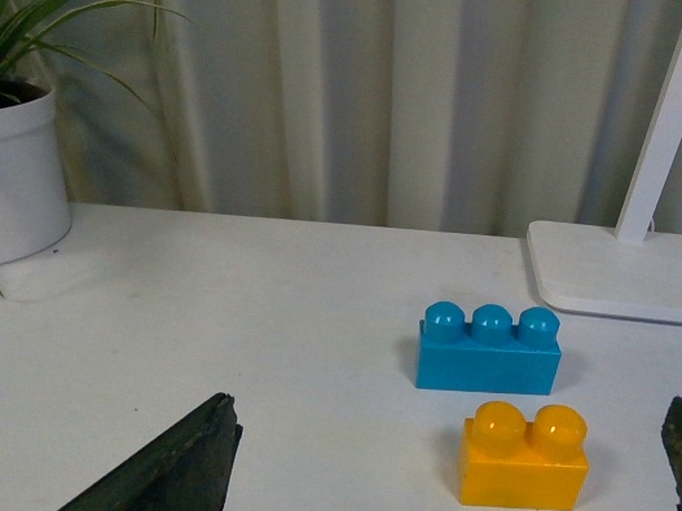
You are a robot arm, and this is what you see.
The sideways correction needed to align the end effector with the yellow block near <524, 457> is 5.9 centimetres to the right.
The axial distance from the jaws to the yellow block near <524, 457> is 12.3 centimetres.
